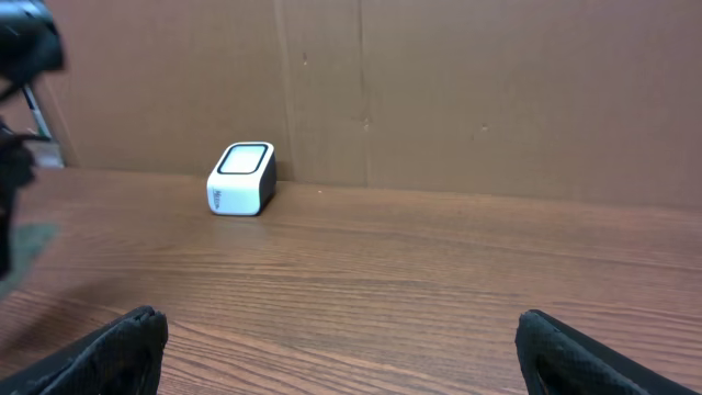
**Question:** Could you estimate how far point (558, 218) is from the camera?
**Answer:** 51.5cm

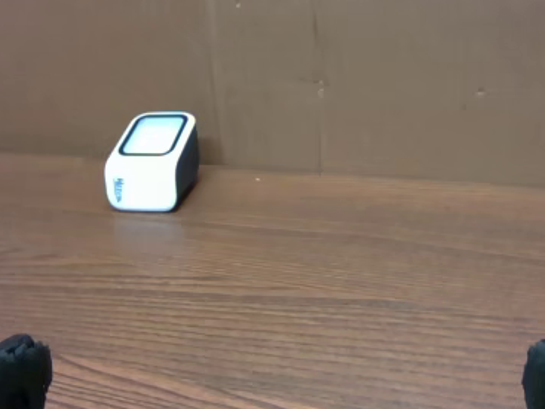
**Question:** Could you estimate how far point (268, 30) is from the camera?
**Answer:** 59.8cm

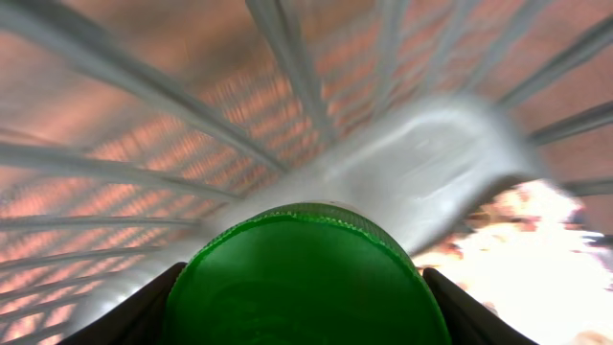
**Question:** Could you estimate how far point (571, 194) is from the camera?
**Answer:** 17.9cm

